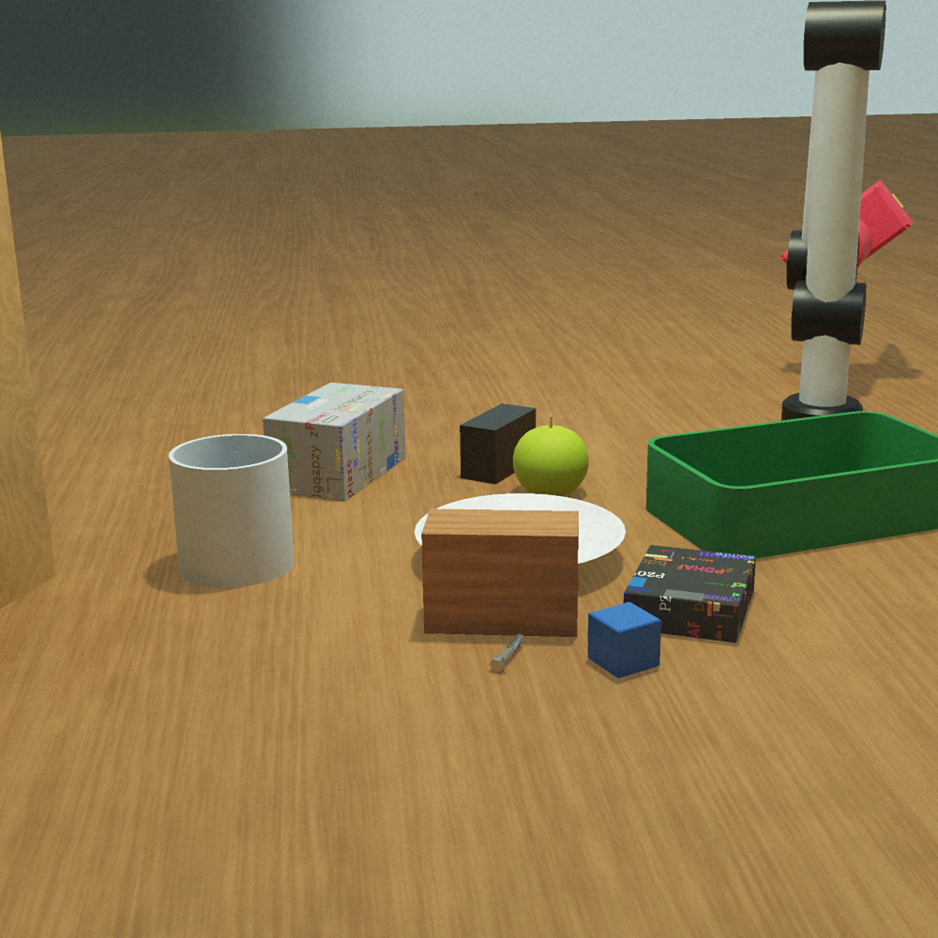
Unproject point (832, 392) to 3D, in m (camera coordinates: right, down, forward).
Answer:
(0.336, -0.071, 1.217)

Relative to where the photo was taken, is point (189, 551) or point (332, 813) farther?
point (189, 551)

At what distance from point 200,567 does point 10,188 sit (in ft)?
9.063

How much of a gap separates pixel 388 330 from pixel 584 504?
0.759 metres

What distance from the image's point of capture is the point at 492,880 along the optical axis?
0.609 metres

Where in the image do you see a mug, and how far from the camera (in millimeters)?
[232, 509], 916 millimeters

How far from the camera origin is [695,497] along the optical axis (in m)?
0.986

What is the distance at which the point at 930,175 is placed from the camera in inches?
130.77

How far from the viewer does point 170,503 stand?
110.4cm

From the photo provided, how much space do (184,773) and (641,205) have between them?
234.0 centimetres

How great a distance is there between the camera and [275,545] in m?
0.941

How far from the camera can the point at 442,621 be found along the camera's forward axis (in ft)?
2.803

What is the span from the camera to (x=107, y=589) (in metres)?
0.934

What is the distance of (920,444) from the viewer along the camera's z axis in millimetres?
1077

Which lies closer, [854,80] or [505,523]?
[505,523]

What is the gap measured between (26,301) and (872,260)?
1.338 m

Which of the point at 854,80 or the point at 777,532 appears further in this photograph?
the point at 854,80

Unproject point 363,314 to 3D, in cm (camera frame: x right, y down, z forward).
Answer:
(-14.6, -21.3, 181.9)

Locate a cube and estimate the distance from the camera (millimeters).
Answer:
(624, 640), 788 millimeters
